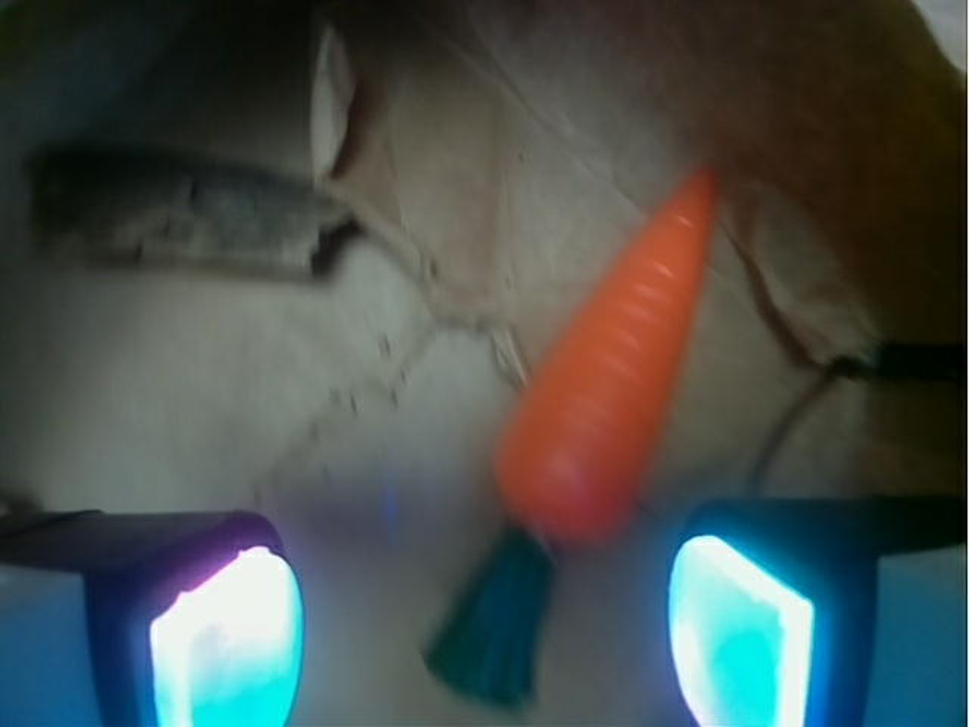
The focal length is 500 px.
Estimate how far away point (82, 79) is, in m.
0.094
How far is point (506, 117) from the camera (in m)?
0.121
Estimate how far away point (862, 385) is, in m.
0.110
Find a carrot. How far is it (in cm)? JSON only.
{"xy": [577, 446], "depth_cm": 9.7}
